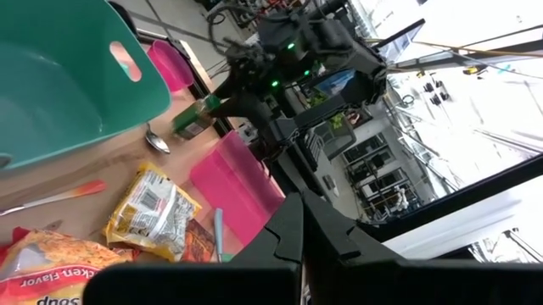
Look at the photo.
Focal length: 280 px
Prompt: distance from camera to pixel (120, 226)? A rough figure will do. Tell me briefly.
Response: Roughly 32 centimetres from the viewpoint.

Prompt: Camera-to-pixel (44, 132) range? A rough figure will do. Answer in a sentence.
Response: It's 32 centimetres away.

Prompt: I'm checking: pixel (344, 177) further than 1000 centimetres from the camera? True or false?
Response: false

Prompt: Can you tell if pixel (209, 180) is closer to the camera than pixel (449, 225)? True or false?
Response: true

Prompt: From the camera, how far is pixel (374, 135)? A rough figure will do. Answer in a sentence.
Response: I'd say 468 centimetres.

